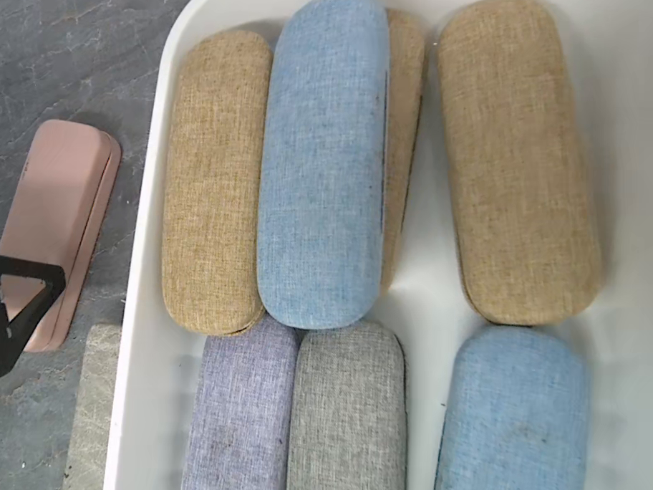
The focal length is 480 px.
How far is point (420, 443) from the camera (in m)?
0.263
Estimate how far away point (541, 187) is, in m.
0.225
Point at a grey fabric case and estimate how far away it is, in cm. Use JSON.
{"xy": [346, 462], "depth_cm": 23.9}
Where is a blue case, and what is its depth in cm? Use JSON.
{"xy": [326, 92], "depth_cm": 22.9}
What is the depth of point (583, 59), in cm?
24.3
